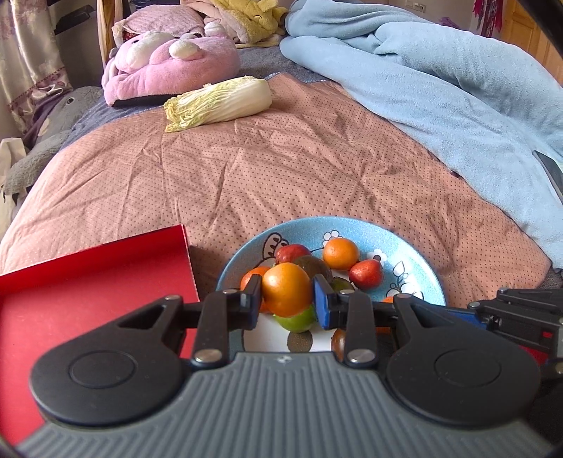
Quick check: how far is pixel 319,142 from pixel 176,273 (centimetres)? Approx. 27.8 centimetres
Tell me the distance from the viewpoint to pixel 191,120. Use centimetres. Approx. 44.1 centimetres
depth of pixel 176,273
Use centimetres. Approx. 24.4 centimetres
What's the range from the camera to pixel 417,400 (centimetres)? Approx. 4.1 centimetres
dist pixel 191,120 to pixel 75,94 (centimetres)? Approx. 110.4 centimetres
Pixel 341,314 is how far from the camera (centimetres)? Approx. 9.9 centimetres
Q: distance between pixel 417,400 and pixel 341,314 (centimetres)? Approx. 5.9 centimetres
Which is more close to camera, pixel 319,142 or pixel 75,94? Pixel 319,142
